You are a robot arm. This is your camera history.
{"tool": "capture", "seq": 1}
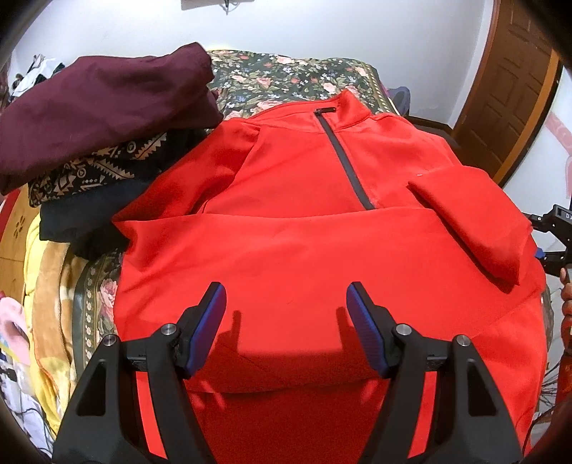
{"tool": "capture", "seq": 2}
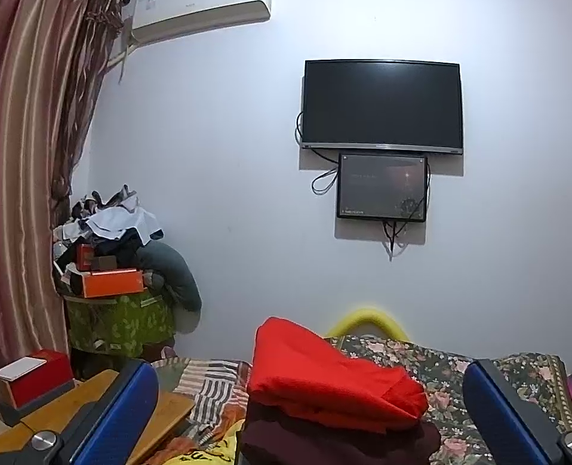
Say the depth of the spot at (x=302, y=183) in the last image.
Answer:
64.5in
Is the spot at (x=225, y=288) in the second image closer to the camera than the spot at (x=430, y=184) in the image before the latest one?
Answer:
nope
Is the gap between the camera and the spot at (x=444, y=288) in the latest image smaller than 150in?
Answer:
yep
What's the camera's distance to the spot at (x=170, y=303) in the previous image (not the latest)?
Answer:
6.5in
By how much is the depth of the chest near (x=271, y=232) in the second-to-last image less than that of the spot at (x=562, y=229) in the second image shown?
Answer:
45.7in
